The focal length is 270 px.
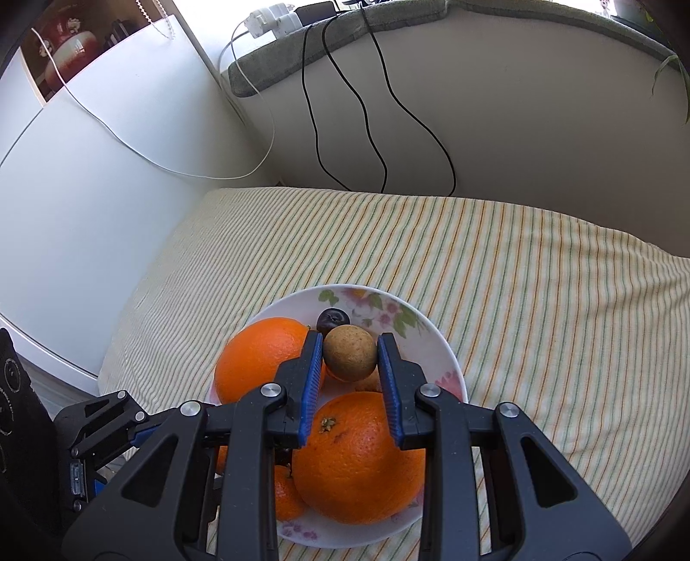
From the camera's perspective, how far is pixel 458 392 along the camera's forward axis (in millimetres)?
116

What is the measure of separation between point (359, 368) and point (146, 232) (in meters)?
0.476

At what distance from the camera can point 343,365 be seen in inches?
4.13

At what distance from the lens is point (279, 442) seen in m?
0.064

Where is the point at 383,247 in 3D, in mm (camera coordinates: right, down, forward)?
(32, -22, 226)

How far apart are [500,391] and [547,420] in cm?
4.0

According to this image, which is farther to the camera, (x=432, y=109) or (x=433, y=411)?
(x=432, y=109)

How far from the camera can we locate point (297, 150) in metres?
0.460

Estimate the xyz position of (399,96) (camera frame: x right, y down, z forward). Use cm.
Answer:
(7.1, -23.2, 29.1)

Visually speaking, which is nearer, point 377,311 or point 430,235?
point 377,311

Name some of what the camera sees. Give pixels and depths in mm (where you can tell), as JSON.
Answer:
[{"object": "small brown round fruit", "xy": [349, 353], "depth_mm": 105}, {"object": "dark plum", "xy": [333, 320]}, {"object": "striped cloth", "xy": [517, 268], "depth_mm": 170}, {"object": "floral white plate", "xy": [436, 337], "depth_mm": 137}, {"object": "white wall", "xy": [108, 194]}]

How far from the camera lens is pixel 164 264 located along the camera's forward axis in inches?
14.34

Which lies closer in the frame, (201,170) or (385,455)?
(385,455)

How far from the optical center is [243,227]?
1.070 feet

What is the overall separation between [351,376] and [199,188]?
1.643 ft

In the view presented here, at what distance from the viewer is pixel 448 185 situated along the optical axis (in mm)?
391

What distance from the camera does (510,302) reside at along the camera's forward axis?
0.160m

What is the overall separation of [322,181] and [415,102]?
0.849 feet
